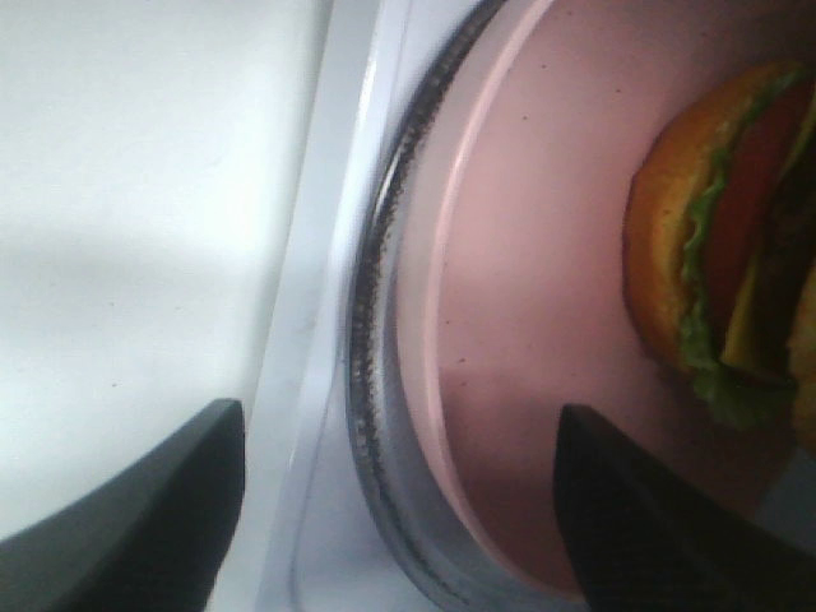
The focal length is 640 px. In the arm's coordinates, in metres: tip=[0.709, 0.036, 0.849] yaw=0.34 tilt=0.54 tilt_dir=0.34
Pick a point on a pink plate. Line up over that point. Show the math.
Pink plate: pixel (514, 328)
Where the gripper would land: (294, 335)
Offset right in the image ≈ 0.061 m
Offset up in the image ≈ -0.005 m
Image right, in the arm's axes = (cos(yaw), sin(yaw)) = (cos(0.34), sin(0.34)) = (0.943, 0.333)
Image up, in the arm's axes = (-sin(yaw), cos(yaw)) = (-0.333, 0.943)
Move = offset right * image right + offset up * image up = 0.061 * (0.943, 0.333) + (-0.005) * (-0.333, 0.943) = (0.059, 0.016) m
Target = tip + move = (0.709, 0.036) + (0.059, 0.016) = (0.768, 0.052) m
Length of the move = sqrt(0.059^2 + 0.016^2) = 0.061 m
Lined up before the move (within 0.02 m)? 0.061 >= 0.02, so no
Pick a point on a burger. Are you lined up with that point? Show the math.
Burger: pixel (721, 211)
Where the gripper would land: (294, 335)
Offset right in the image ≈ 0.115 m
Offset up in the image ≈ 0.028 m
Image right, in the arm's axes = (cos(yaw), sin(yaw)) = (cos(0.34), sin(0.34)) = (0.943, 0.333)
Image up, in the arm's axes = (-sin(yaw), cos(yaw)) = (-0.333, 0.943)
Move = offset right * image right + offset up * image up = 0.115 * (0.943, 0.333) + 0.028 * (-0.333, 0.943) = (0.099, 0.065) m
Target = tip + move = (0.709, 0.036) + (0.099, 0.065) = (0.808, 0.101) m
Length of the move = sqrt(0.099^2 + 0.065^2) = 0.118 m
Lined up (within 0.02 m)? 0.118 >= 0.02, so no
